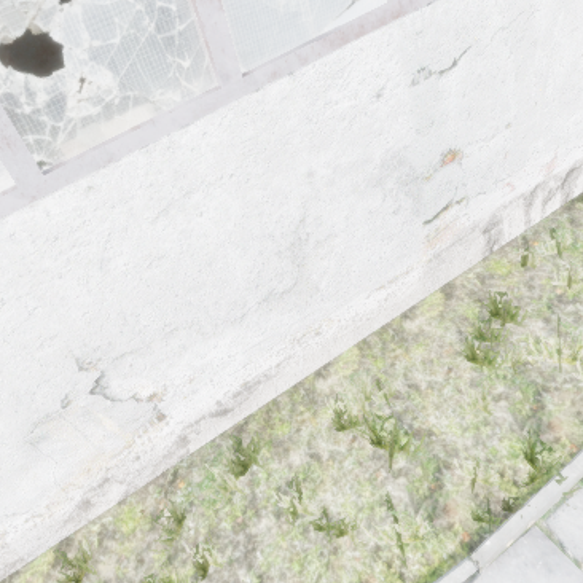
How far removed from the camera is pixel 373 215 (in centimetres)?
414

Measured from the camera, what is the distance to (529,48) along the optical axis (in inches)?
161

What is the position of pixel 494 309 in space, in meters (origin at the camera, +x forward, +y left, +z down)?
(4.80, -1.73, 0.11)

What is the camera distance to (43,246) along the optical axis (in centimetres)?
275

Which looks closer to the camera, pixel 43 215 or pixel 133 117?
pixel 43 215

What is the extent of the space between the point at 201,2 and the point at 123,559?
3.93m

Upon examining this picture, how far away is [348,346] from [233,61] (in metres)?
2.91

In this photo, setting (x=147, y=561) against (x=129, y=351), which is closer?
(x=129, y=351)

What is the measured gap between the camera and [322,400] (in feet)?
15.2

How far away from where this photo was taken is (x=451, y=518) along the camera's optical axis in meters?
3.88

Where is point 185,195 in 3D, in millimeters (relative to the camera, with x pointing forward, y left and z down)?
(3079, 669, -610)

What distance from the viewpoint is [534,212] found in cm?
543

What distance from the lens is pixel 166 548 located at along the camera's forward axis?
404cm

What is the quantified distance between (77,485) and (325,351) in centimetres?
229

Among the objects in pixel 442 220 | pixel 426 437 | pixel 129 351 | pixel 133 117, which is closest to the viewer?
pixel 129 351

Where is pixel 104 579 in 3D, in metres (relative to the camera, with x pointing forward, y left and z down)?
(3.97, 1.40, 2.08)

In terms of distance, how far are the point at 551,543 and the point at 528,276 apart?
7.61 feet

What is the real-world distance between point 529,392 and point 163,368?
2809 mm

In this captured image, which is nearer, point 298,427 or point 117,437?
point 117,437

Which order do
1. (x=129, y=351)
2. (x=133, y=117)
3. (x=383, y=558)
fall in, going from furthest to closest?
1. (x=133, y=117)
2. (x=383, y=558)
3. (x=129, y=351)

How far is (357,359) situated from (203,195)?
2.36 m

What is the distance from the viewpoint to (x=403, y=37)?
334 centimetres

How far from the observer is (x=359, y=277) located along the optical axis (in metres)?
4.47
